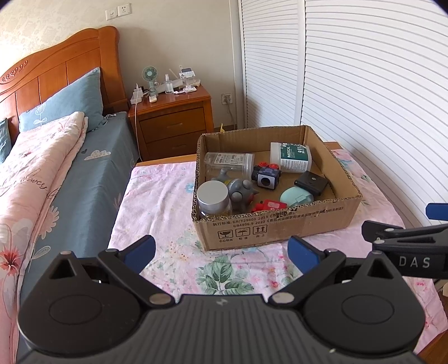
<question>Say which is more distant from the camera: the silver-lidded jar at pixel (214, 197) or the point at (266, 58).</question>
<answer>the point at (266, 58)</answer>
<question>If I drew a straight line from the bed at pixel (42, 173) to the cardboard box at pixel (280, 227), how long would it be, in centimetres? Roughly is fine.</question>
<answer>79cm</answer>
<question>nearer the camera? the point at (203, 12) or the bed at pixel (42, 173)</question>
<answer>the bed at pixel (42, 173)</answer>
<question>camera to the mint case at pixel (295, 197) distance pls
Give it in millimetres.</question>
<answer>329mm</answer>
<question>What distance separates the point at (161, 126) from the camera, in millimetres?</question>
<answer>1127mm</answer>
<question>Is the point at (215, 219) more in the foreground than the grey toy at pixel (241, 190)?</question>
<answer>yes</answer>
